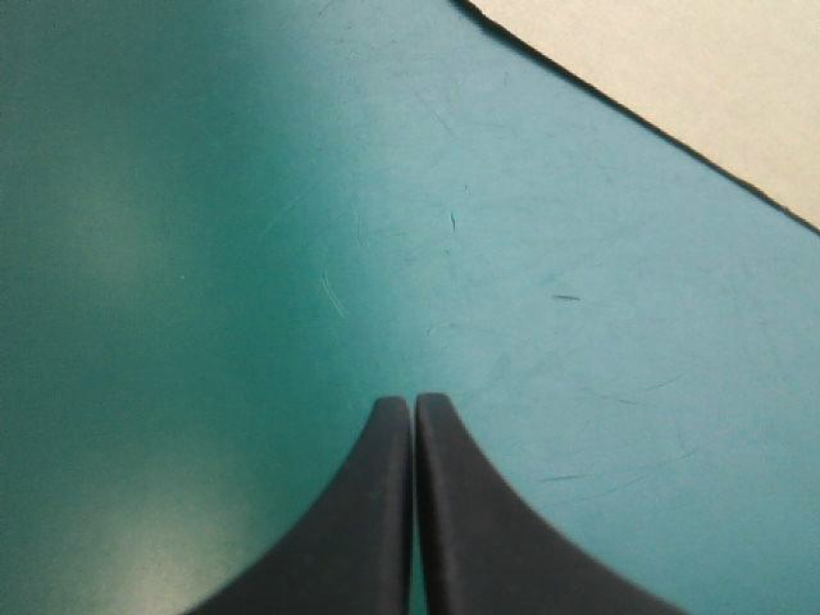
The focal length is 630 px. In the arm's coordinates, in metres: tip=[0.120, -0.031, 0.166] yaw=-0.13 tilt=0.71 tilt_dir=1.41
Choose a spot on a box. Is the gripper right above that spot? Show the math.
Box: at (693, 76)
Going straight down, the gripper lands at: (404, 469)
Error right in the image ≈ 0.120 m
Error up in the image ≈ 0.151 m
Image right, in the arm's axes = (cos(yaw), sin(yaw)) = (cos(-0.13), sin(-0.13)) = (0.992, -0.130)
Image up, in the arm's axes = (-sin(yaw), cos(yaw)) = (0.130, 0.992)
Move = error right * image right + error up * image up = 0.120 * (0.992, -0.130) + 0.151 * (0.130, 0.992) = (0.139, 0.134) m
Target = tip + move = (0.120, -0.031) + (0.139, 0.134) = (0.259, 0.103) m
Length of the move = sqrt(0.139^2 + 0.134^2) = 0.193 m
Lined up (within 0.02 m)? 0.193 >= 0.02, so no
